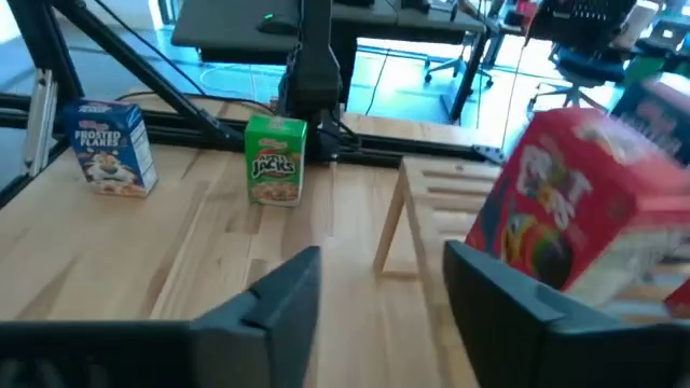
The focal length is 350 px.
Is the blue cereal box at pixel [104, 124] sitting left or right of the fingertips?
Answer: left
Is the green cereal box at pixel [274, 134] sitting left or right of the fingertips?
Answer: left
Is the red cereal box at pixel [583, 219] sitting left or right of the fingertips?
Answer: right
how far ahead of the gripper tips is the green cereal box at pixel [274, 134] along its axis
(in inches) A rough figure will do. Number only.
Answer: 13
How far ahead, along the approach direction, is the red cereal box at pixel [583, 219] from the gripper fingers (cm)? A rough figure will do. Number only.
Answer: 4
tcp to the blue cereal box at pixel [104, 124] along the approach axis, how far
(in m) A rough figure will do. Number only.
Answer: 0.32
